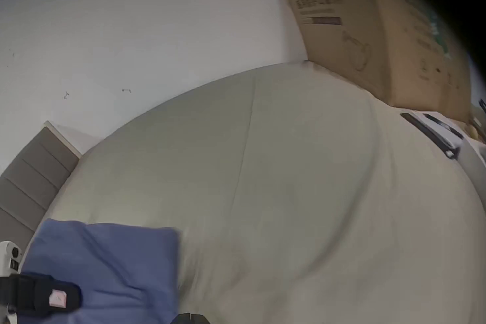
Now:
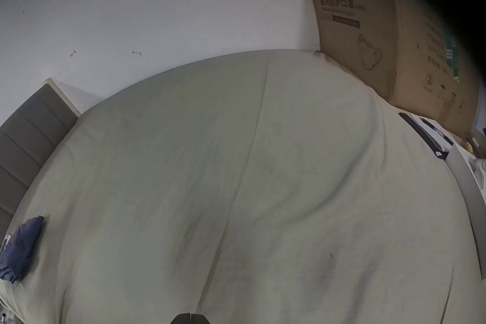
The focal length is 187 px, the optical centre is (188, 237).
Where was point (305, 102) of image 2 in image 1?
[289, 122]
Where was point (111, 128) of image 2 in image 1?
[105, 173]
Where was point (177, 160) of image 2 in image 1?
[160, 209]
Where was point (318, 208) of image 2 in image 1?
[304, 253]
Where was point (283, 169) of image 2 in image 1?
[265, 211]
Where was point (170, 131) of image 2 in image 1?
[155, 176]
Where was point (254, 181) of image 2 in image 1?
[234, 229]
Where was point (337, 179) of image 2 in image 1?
[327, 213]
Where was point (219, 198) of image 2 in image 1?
[198, 251]
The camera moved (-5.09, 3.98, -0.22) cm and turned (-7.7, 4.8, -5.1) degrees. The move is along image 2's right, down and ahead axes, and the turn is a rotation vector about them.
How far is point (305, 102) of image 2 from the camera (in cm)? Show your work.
Match in image 1: (289, 122)
Lens distortion: too large to triangulate
Depth ≈ 28.6 cm
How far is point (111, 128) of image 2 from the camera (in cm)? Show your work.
Match in image 1: (105, 173)
Lens distortion: too large to triangulate
Depth ≈ 53.6 cm
